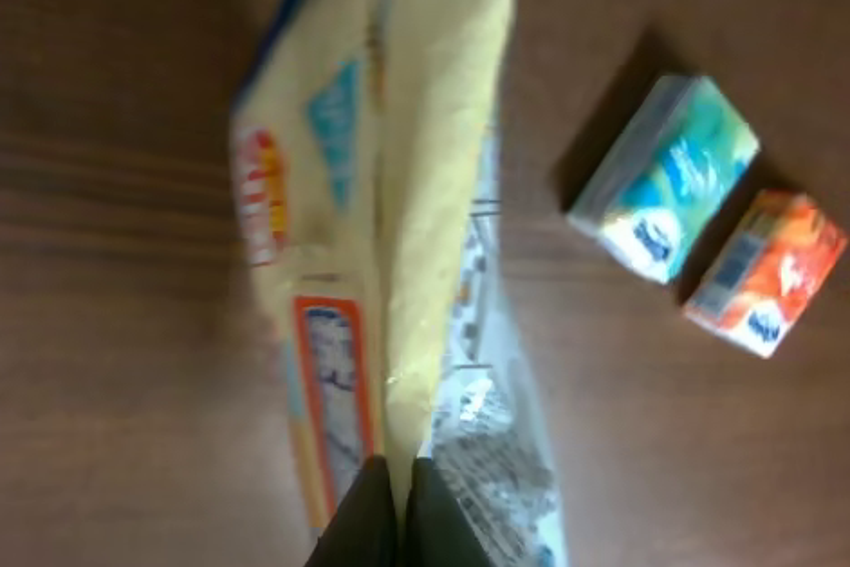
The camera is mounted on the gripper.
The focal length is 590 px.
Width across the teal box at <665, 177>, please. Approx. 52 mm.
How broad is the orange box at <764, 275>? Approx. 53 mm.
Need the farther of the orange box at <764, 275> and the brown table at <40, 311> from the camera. The orange box.
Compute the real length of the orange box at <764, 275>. Approx. 81 mm.
